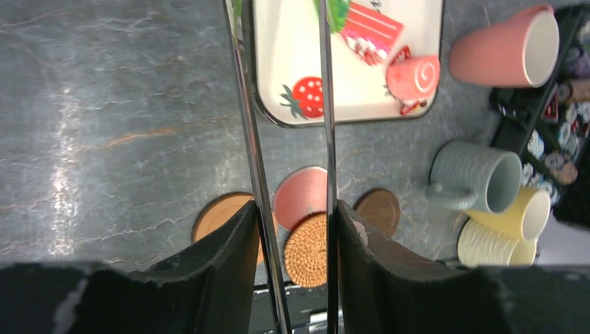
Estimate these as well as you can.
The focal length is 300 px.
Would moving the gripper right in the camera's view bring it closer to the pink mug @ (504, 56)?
Yes.

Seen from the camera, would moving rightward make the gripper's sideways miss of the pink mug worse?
No.

